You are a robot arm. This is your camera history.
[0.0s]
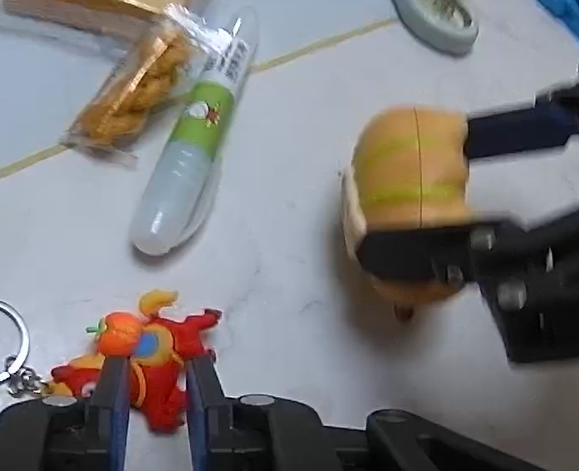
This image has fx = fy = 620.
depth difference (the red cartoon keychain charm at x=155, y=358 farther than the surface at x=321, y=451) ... 8.8 centimeters
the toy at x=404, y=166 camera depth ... 21.0 centimeters
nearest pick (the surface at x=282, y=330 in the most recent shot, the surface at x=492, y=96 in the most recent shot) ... the surface at x=282, y=330 in the most recent shot
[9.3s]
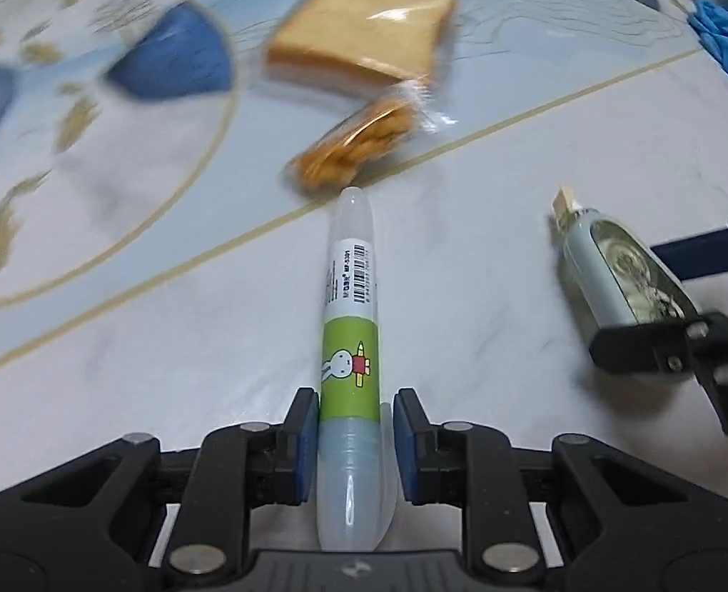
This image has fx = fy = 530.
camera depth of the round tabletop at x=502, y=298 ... 21.7 centimeters
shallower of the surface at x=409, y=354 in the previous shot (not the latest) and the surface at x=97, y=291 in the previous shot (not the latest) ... the surface at x=97, y=291 in the previous shot (not the latest)
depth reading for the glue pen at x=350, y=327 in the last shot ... 17.3 centimeters
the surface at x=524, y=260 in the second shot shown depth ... 22.8 centimeters
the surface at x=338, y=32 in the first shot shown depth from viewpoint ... 32.3 centimeters
